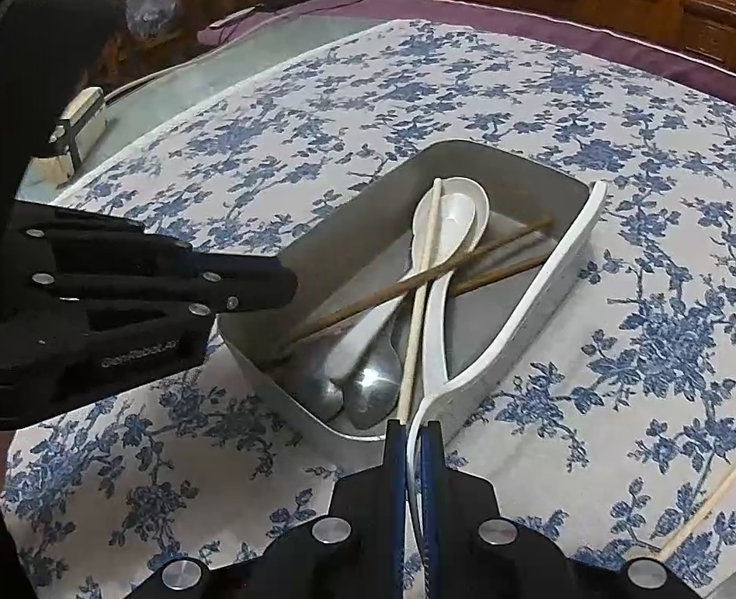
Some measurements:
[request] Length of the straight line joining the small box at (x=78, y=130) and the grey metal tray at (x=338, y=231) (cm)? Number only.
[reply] 49.9
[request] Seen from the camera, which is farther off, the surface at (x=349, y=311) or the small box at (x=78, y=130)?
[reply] small box at (x=78, y=130)
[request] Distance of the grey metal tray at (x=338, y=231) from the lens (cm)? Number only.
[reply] 28.4
